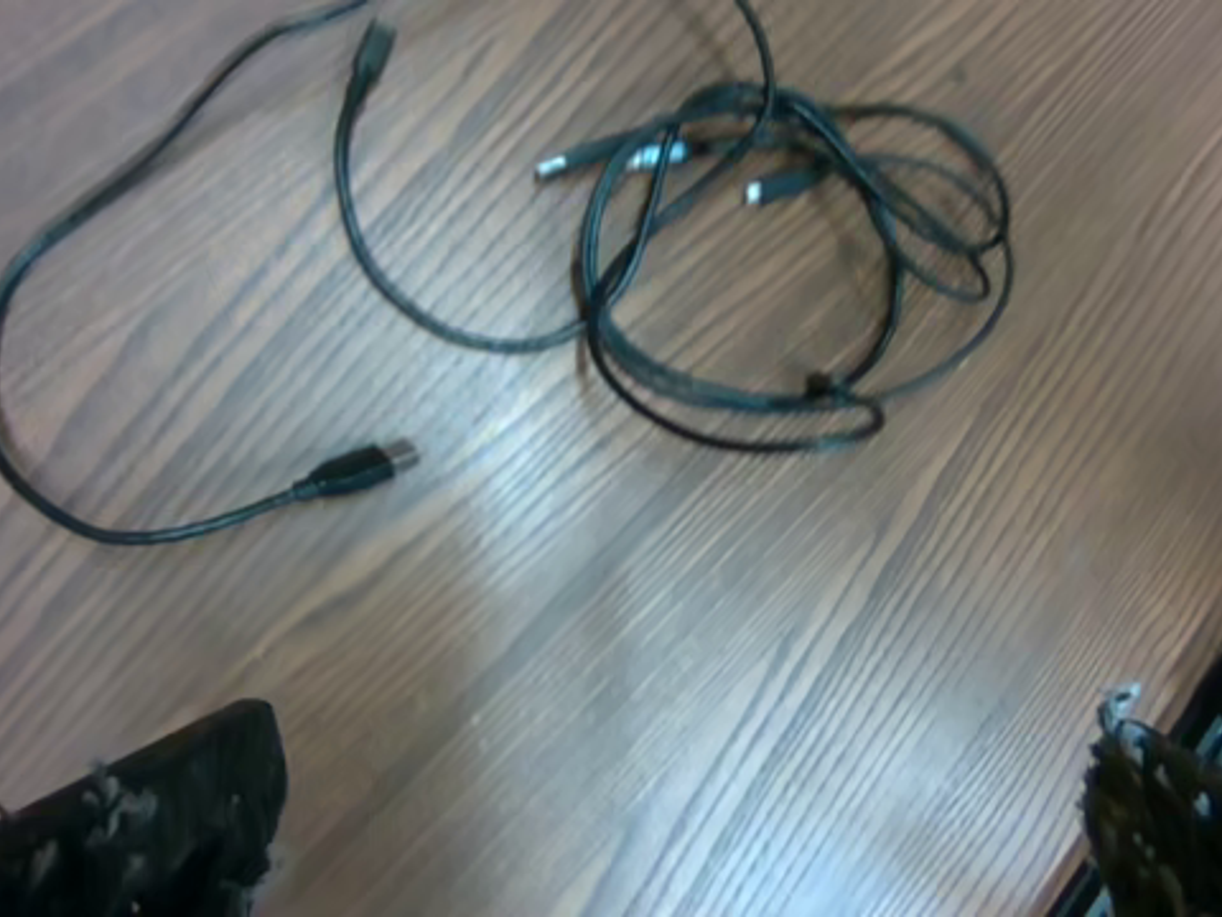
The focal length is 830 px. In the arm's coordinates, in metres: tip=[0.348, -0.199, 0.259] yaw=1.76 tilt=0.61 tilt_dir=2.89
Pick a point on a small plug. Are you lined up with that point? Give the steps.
Small plug: pixel (367, 467)
Going straight down, the gripper lands at: (513, 589)
Offset right in the picture ≈ -0.060 m
Offset up in the picture ≈ 0.050 m
Picture right, in the arm's axes = (cos(yaw), sin(yaw)) = (cos(1.76), sin(1.76)) = (-0.188, 0.982)
Picture up, in the arm's axes = (-sin(yaw), cos(yaw)) = (-0.982, -0.188)
Move = offset right × picture right + offset up × picture up = -0.060 × (-0.188, 0.982) + 0.050 × (-0.982, -0.188) = (-0.038, -0.068) m
Target = tip + move = (0.348, -0.199) + (-0.038, -0.068) = (0.310, -0.267) m
Length of the move = √((-0.038)² + (-0.068)²) = 0.078 m
Lined up (within 0.02 m)? 0.078 ≥ 0.02, so no
